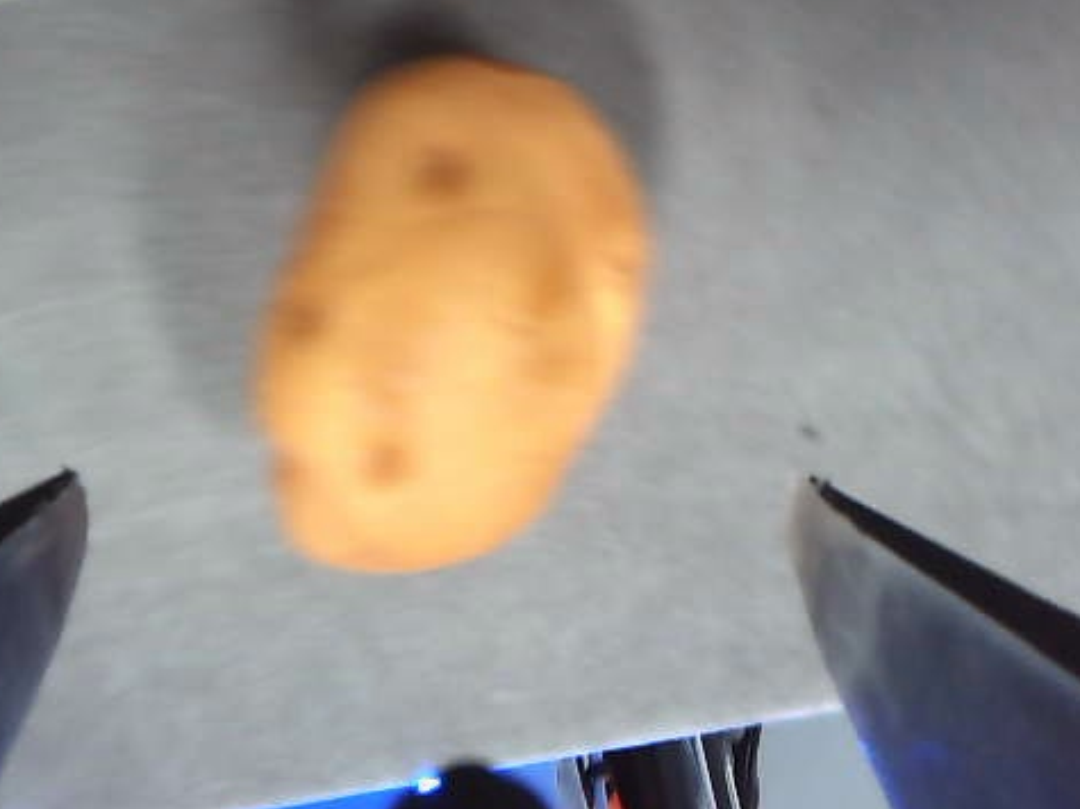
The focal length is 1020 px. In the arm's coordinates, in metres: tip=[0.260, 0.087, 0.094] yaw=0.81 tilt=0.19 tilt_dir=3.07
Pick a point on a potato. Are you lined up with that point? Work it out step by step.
Potato: pixel (453, 310)
Where the gripper would land: (486, 392)
Error right in the picture ~ -0.005 m
Error up in the picture ~ 0.014 m
Picture right, in the arm's axes = (cos(yaw), sin(yaw)) = (cos(0.81), sin(0.81)) = (0.689, 0.724)
Picture up, in the arm's axes = (-sin(yaw), cos(yaw)) = (-0.724, 0.689)
Move = error right * picture right + error up * picture up = -0.005 * (0.689, 0.724) + 0.014 * (-0.724, 0.689) = (-0.014, 0.006) m
New position = tip + move = (0.260, 0.087) + (-0.014, 0.006) = (0.246, 0.093) m
Distance to move = sqrt((-0.014)**2 + 0.006**2) = 0.015 m
Lined up (within 0.02 m)? 0.015 < 0.02, so yes
